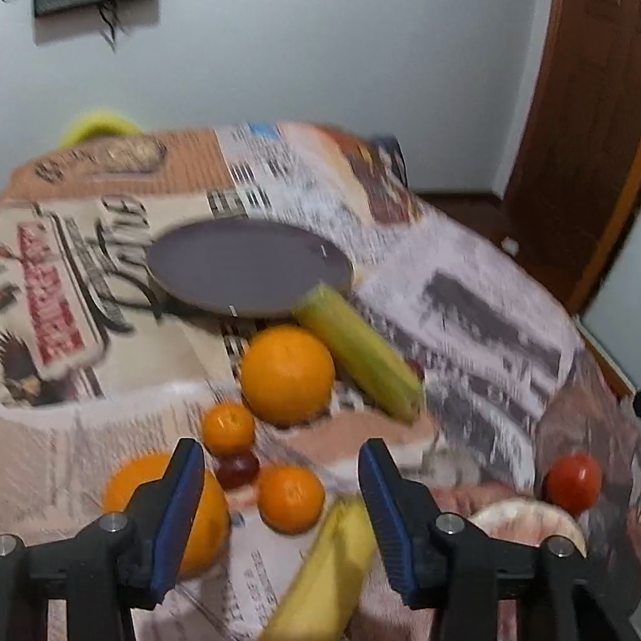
The picture puts the red tomato seen at (574,476) at a depth of 218 millimetres.
The physical width of the large orange seen at (286,367) comes out to 61 millimetres.
The z-distance from the camera to the grey plate is 371 millimetres.
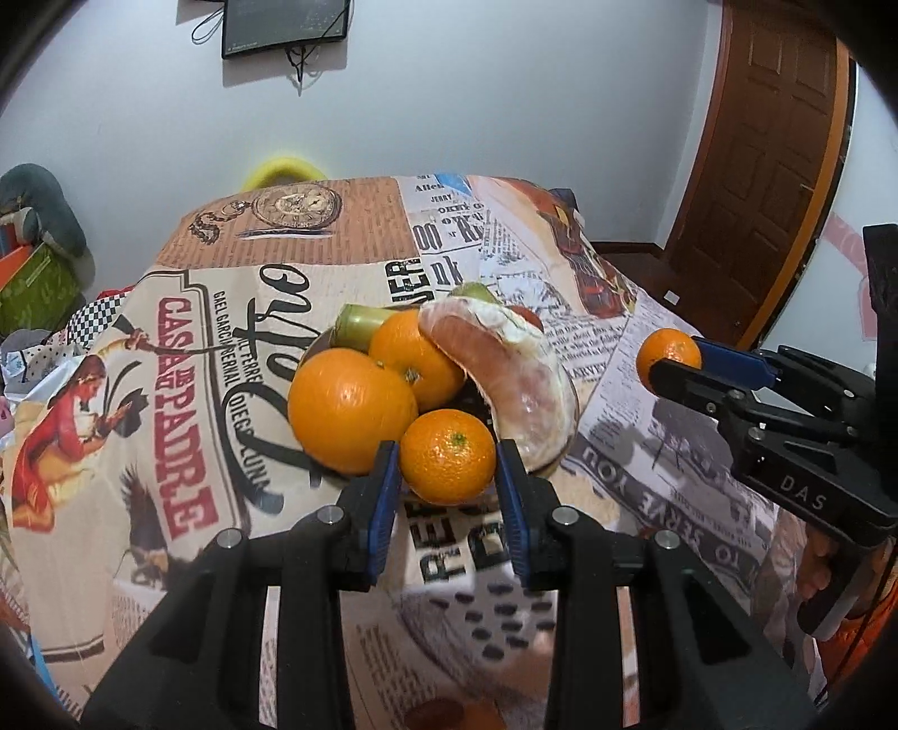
The picture puts the peeled pomelo segment seen at (506,356) at a depth of 175 millimetres.
The physical width of the peeled pomelo segment seen at (506,356) comes out to 44 millimetres.
The z-distance from the camera to the large orange seen at (347,404) is 145 millimetres.
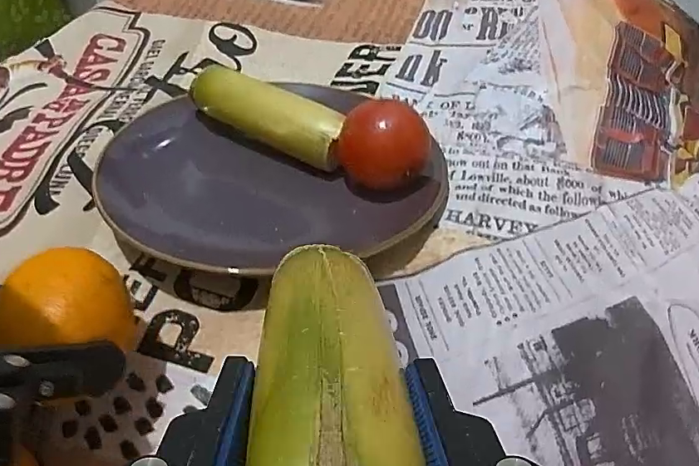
The picture puts the dark purple plate at a depth of 280 millimetres.
The physical width of the tomato seen at (383,147) comes out to 47 millimetres.
The z-distance from the camera to the tomato seen at (383,147) is 253 millimetres.
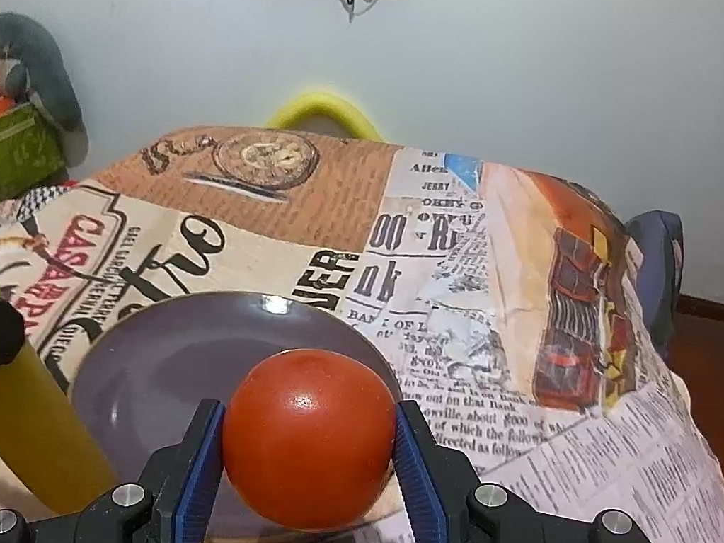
The picture puts the plate at a depth of 258 millimetres.
The physical width of the red tomato comes out to 43 millimetres.
The z-distance from the camera to the red tomato is 101 millimetres.
